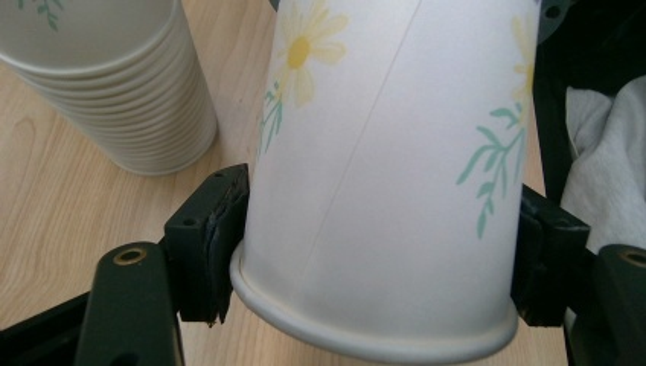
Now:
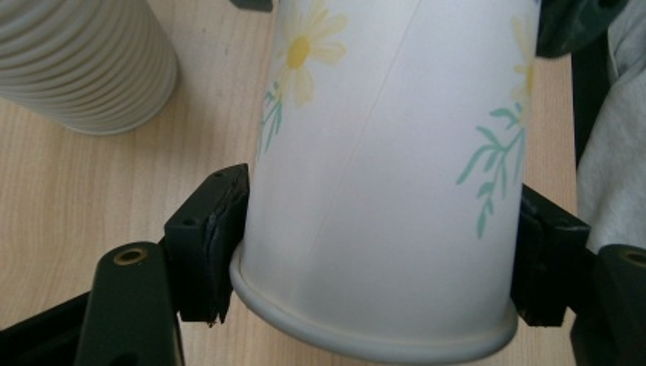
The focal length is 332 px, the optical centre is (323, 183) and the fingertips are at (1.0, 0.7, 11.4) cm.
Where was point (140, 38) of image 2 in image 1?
[191, 95]
